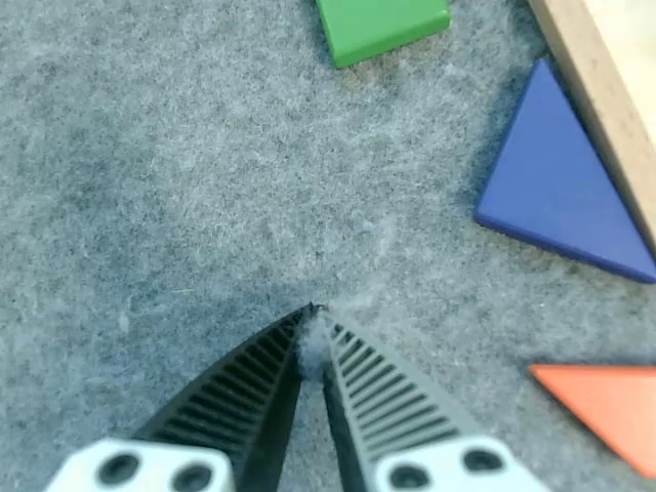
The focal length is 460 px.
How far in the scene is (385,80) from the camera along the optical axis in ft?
0.453

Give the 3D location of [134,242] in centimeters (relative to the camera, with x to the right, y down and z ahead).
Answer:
(-6.1, -0.1, 14.7)

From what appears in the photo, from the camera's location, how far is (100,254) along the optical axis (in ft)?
0.488

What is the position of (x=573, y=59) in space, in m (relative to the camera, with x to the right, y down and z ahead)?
(0.064, -0.049, 0.121)

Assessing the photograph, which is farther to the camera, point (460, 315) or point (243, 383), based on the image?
point (460, 315)

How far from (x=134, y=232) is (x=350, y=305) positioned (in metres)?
0.073

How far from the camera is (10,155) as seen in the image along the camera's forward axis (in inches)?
6.26

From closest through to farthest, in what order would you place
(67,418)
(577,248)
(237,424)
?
1. (237,424)
2. (577,248)
3. (67,418)

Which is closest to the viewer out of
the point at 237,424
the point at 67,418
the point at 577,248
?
the point at 237,424

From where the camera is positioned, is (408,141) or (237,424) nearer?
(237,424)

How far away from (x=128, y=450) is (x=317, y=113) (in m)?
0.104

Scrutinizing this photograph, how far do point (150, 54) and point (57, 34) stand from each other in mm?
37

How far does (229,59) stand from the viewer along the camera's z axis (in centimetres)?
14.8

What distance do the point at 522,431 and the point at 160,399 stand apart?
10.4 centimetres

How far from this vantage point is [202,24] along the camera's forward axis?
0.151 meters

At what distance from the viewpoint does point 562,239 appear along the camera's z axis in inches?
4.58

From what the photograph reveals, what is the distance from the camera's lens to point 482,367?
4.93 inches

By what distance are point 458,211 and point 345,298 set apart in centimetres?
4.0

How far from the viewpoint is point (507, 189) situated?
12.0 cm

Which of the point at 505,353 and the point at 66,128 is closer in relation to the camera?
the point at 505,353

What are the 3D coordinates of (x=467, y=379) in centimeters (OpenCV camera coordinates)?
(3.8, 3.6, 12.6)

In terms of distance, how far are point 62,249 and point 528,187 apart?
0.468 ft

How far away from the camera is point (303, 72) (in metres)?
0.143
